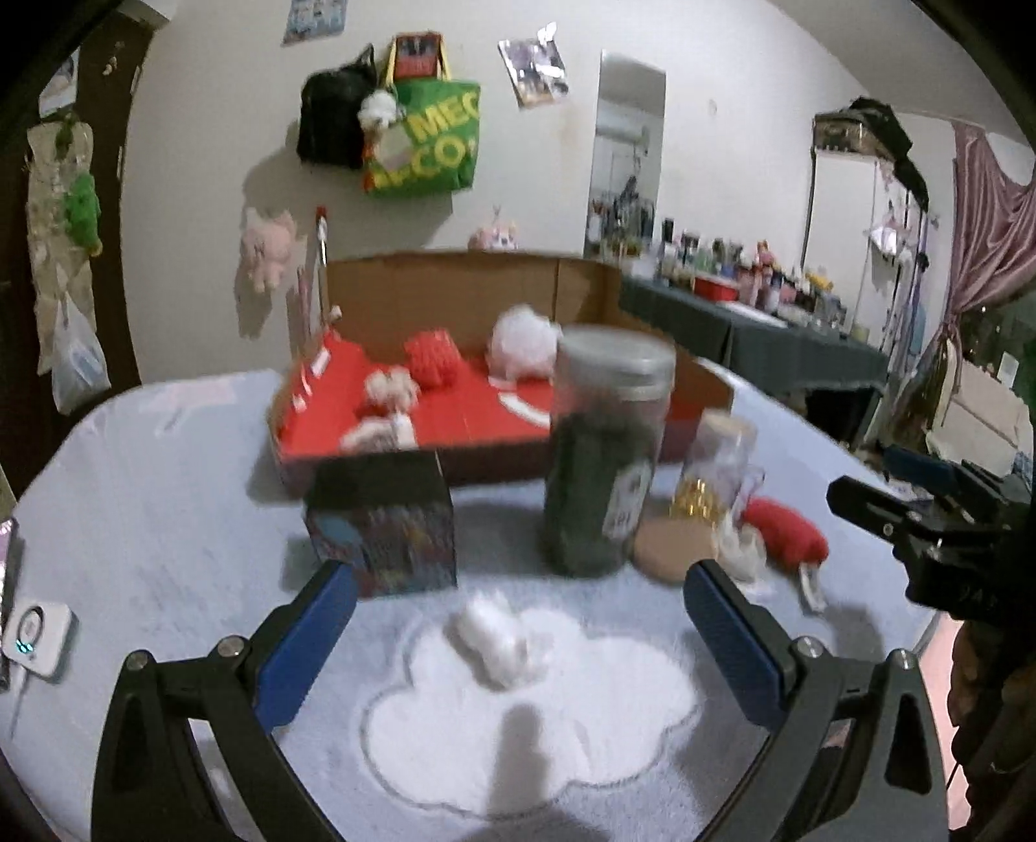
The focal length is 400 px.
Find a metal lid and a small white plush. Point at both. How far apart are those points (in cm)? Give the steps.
Metal lid: at (634, 363), depth ≈ 15.4 cm
Small white plush: at (516, 656), depth ≈ 15.4 cm
Offset across the image ≈ 13.2 cm
Depth offset = 15.4 − 15.4 = 0.0 cm
Total distance = √(offset across the image² + depth offset²) = √(13.2² + 0.0²) = 13.2 cm
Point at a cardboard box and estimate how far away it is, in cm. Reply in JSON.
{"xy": [394, 296], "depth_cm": 42.7}
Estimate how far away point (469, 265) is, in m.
0.433
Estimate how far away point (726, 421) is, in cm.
23.0
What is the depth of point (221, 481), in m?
0.250
